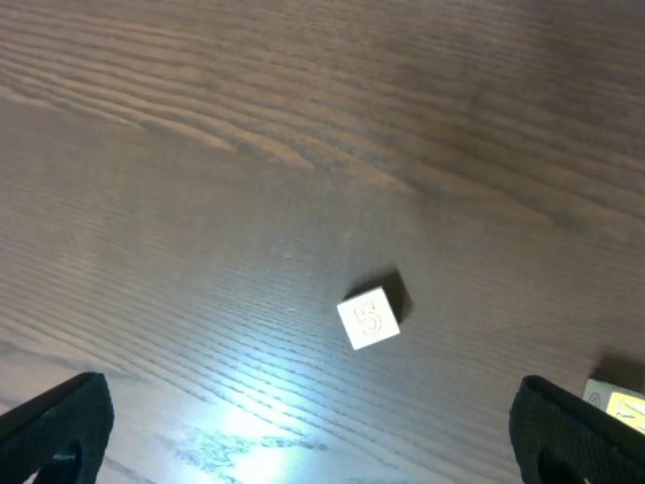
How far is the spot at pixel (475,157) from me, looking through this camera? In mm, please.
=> about 297 millimetres
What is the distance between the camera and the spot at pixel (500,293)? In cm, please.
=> about 28.9 centimetres
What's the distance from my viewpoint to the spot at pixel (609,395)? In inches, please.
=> about 9.9 inches
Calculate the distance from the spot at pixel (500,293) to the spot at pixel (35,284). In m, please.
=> about 0.350 metres
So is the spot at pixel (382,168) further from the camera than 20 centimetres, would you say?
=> yes
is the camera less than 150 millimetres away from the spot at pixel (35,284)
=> no
